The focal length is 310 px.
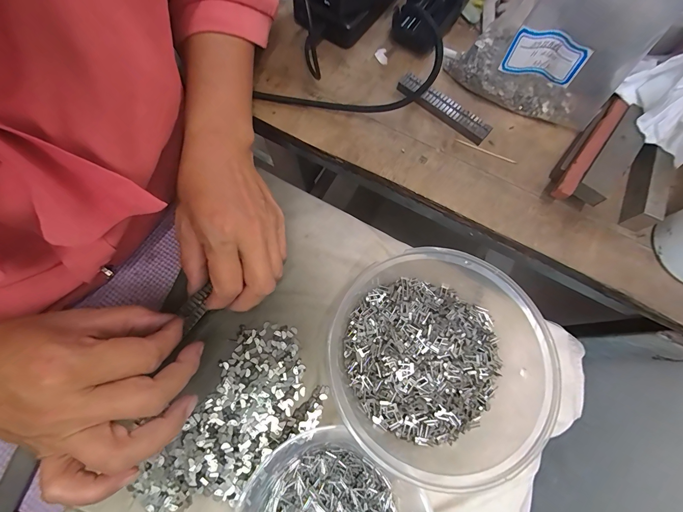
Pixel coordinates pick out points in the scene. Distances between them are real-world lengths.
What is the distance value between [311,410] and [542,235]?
0.24m

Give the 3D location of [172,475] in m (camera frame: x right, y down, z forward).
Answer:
(-0.119, 0.155, 0.221)

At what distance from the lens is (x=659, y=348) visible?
290 mm

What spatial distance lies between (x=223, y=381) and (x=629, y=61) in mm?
418

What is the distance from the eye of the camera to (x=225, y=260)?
0.673 ft

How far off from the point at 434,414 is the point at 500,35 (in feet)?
1.11

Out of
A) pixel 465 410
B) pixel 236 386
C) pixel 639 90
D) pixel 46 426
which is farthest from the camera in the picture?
pixel 639 90

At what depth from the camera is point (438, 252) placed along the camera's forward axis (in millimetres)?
215

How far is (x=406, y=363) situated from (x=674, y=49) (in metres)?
0.33

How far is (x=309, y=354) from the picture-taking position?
0.25 m

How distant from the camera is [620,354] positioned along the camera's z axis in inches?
13.65

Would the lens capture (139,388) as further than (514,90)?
No

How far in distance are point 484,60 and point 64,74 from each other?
317 mm

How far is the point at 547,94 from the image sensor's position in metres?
0.30

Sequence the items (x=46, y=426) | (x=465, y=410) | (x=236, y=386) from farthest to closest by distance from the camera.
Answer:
(x=236, y=386)
(x=465, y=410)
(x=46, y=426)

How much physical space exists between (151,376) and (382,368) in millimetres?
142

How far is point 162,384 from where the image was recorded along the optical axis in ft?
0.60

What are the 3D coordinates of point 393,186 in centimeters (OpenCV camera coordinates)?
(4.8, -6.4, 28.7)

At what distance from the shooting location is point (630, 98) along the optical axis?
0.29m

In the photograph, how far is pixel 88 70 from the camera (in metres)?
0.15

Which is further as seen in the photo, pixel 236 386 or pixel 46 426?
pixel 236 386

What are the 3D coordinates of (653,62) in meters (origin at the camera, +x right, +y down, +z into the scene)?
(0.259, -0.161, 0.260)

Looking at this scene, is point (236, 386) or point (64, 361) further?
point (236, 386)
